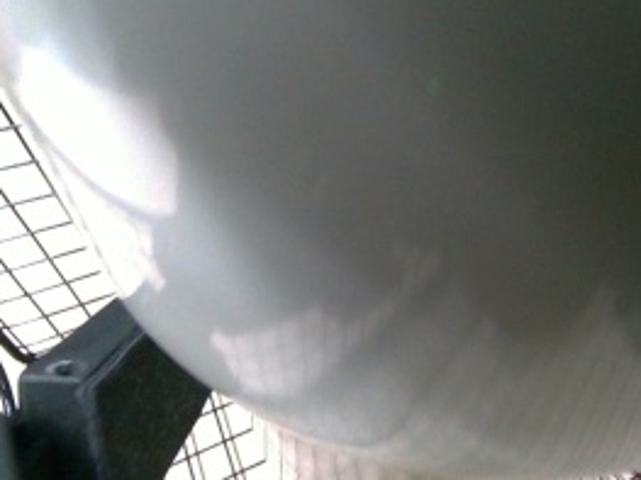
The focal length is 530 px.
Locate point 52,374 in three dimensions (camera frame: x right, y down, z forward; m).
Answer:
(-0.032, 0.016, 0.067)

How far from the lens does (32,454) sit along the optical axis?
6.4cm

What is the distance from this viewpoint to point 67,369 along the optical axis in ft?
0.227

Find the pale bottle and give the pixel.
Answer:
(454,201)

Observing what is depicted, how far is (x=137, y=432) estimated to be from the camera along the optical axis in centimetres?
7.4

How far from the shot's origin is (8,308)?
0.249m

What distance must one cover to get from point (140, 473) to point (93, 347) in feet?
0.062

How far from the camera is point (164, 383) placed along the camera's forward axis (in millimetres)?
80

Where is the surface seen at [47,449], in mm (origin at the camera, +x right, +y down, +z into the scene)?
(-32, 25, 66)

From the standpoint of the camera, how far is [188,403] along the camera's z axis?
0.087 meters

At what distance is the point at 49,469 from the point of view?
66 millimetres

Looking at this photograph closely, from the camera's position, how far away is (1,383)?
219 millimetres
